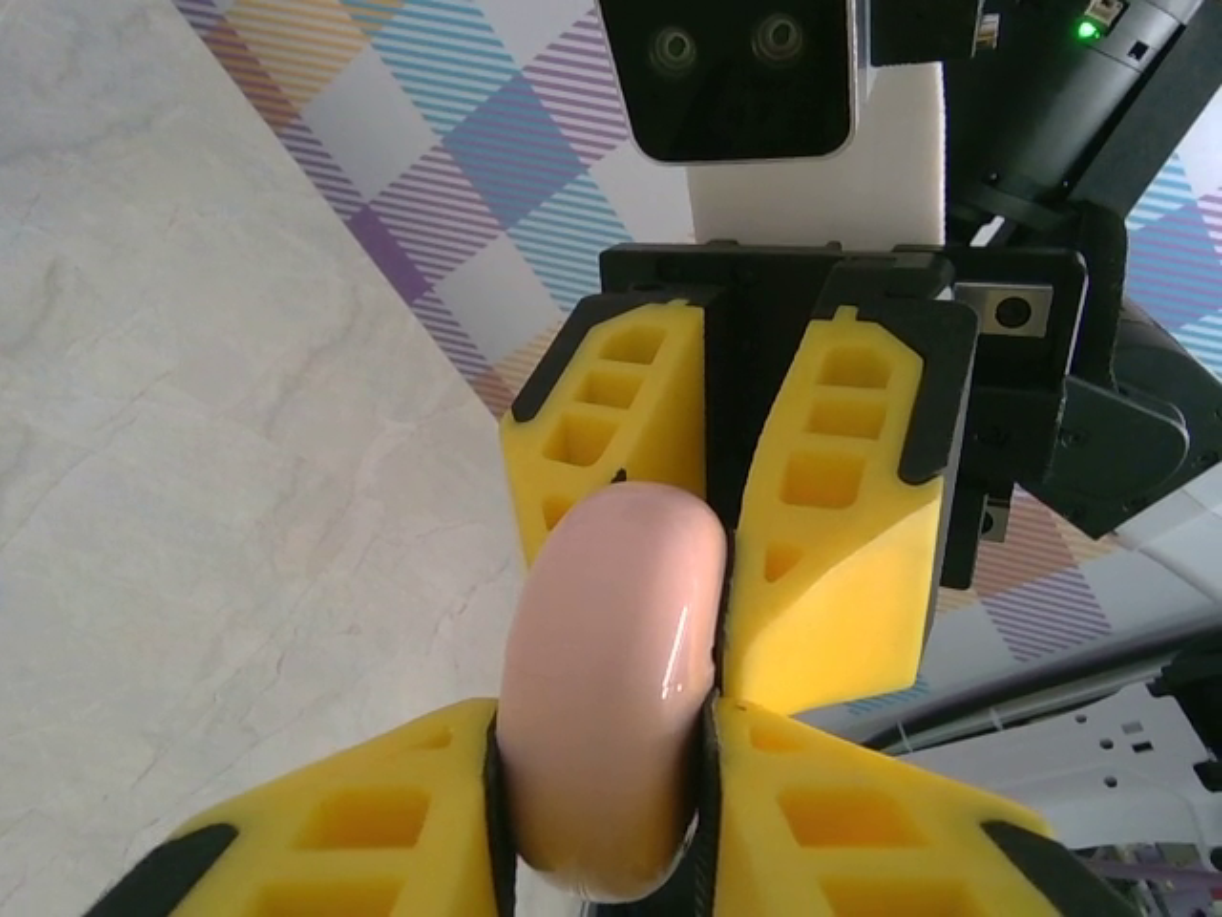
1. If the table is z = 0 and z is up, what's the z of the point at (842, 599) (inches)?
around 11.8 inches
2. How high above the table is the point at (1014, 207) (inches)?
around 14.0 inches
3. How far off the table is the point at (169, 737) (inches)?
around 0.0 inches
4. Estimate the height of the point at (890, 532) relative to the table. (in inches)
around 12.2 inches
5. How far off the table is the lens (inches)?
around 12.8 inches
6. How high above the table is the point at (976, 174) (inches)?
around 13.8 inches
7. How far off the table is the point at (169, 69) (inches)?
around 0.0 inches
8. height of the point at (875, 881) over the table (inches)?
around 11.9 inches
